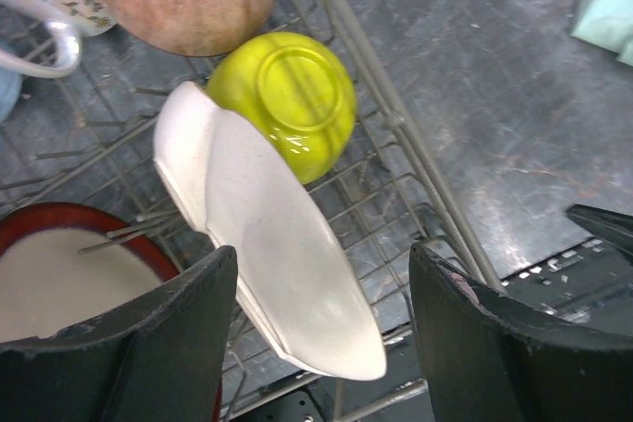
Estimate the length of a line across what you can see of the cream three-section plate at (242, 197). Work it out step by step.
Real span ≈ 18.0 cm
Opposite edges: (173, 91), (358, 380)
Span in pixels = √((358 - 173)² + (380 - 91)²) = 343 px
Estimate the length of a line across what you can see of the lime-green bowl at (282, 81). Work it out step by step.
Real span ≈ 9.3 cm
Opposite edges: (241, 46), (345, 143)
Span in pixels = √((345 - 241)² + (143 - 46)²) = 142 px
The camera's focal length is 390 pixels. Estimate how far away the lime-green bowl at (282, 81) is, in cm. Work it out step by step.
Distance = focal length · real span / span in pixels = 390 · 9.3 / 142 = 25.5 cm
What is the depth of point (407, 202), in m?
0.37
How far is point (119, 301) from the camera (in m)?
0.29
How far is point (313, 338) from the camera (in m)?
0.18
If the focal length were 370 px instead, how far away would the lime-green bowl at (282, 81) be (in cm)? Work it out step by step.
Distance = focal length · real span / span in pixels = 370 · 9.3 / 142 = 24.2 cm
